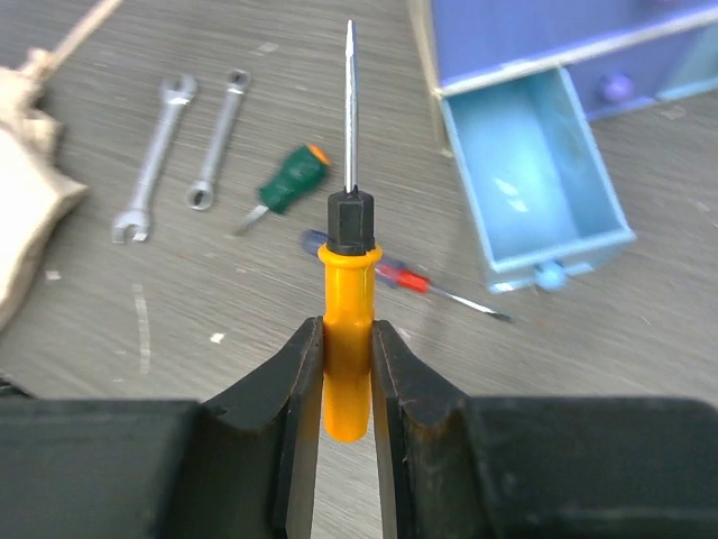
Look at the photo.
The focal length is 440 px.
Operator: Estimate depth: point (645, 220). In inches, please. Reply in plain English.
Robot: Point (645, 220) is at a depth of 11.7 inches.
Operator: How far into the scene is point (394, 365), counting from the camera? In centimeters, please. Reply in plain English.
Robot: Looking through the camera, point (394, 365) is about 9.9 centimeters away.
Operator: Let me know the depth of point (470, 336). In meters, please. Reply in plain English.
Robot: Seen from the camera, point (470, 336) lies at a depth of 0.309 meters.
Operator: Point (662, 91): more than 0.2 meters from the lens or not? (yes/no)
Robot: yes
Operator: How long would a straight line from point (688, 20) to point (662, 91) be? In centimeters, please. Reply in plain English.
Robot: A straight line from point (688, 20) to point (662, 91) would be 7.4 centimeters long.
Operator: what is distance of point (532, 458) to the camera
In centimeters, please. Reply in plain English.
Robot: Relative to the camera, point (532, 458) sits at a depth of 3.1 centimeters.
